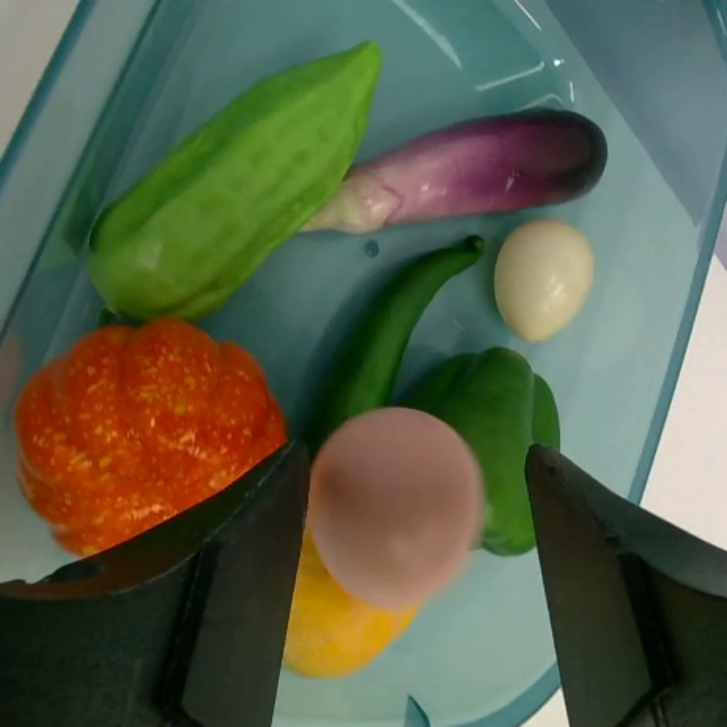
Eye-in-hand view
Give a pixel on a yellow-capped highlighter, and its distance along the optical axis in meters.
I can't answer that: there isn't a yellow-capped highlighter in the photo.
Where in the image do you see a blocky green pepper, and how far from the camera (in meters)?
<499, 427>, 0.25 m
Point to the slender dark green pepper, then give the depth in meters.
<398, 323>, 0.26 m
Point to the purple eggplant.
<476, 166>
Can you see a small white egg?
yes
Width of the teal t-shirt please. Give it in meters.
This image doesn't seem to have a teal t-shirt in it.
